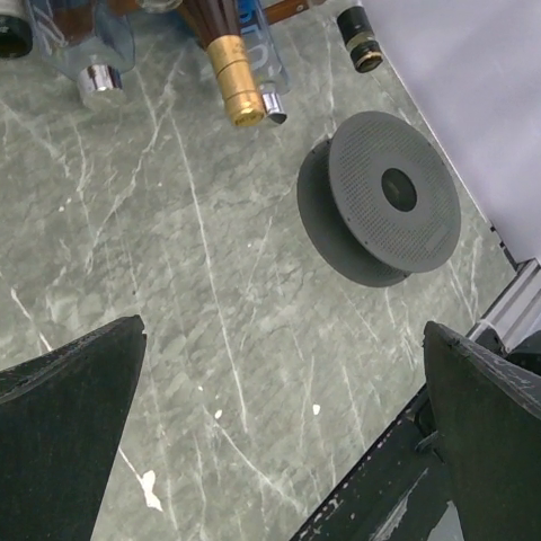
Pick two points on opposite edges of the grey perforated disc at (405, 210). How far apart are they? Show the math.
Physical span ≈ 19.7 cm
Endpoints: (348, 118), (439, 266)
Span in pixels = √((439 - 348)² + (266 - 118)²) = 174 px
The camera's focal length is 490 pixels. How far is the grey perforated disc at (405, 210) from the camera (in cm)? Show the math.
Distance from the camera = focal length · physical span / span in pixels = 490 · 19.7 / 174 = 55.5 cm
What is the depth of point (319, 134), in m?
0.610
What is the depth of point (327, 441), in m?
0.495
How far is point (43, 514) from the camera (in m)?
0.092
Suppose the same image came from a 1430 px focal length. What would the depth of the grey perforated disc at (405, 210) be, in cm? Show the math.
Distance from the camera = focal length · physical span / span in pixels = 1430 · 19.7 / 174 = 161.9 cm
